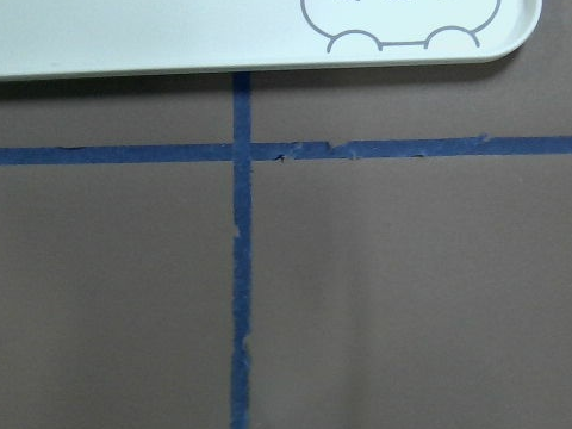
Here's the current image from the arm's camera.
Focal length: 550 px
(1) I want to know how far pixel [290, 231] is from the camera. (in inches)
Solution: 12 inches
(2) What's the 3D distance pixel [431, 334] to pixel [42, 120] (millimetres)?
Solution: 247 millimetres
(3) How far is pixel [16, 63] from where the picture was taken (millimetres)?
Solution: 324 millimetres
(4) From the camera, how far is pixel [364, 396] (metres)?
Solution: 0.29 metres
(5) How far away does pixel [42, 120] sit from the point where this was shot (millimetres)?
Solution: 321 millimetres
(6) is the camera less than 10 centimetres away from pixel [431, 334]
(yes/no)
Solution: No
